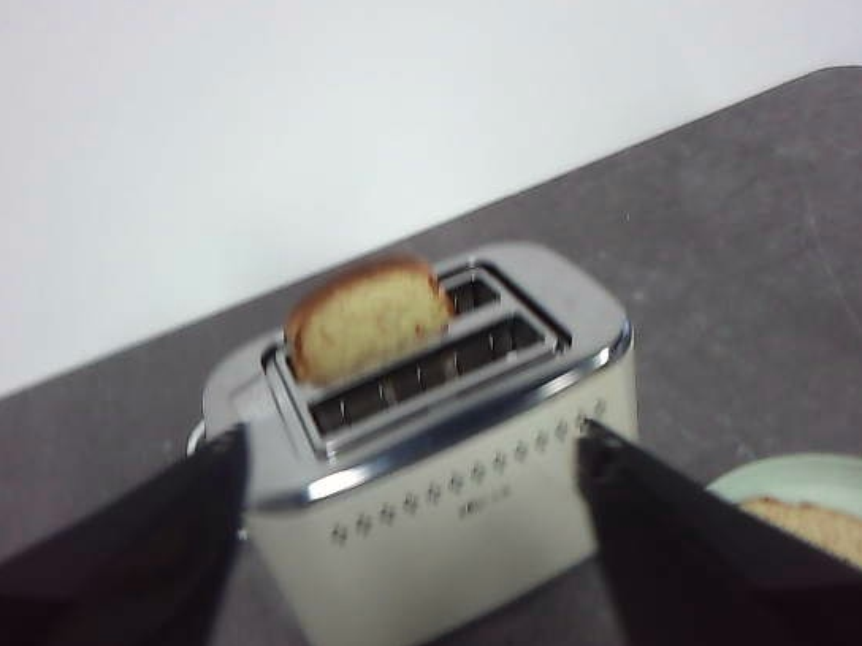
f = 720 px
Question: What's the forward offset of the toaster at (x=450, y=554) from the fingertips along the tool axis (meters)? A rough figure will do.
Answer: Along where the gripper points, the separation between its tips and the toaster at (x=450, y=554) is 0.22 meters.

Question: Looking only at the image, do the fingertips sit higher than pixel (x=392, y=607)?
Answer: Yes.

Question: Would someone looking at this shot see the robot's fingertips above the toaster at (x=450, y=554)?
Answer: Yes.

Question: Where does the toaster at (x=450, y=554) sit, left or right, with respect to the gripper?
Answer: The side of the gripper that the toaster at (x=450, y=554) is on is the right.

